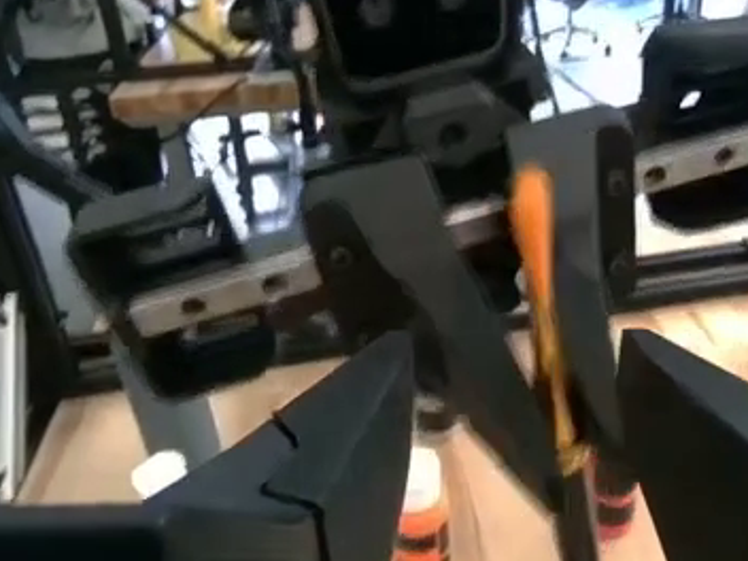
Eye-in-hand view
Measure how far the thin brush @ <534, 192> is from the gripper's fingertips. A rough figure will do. ~42 mm.
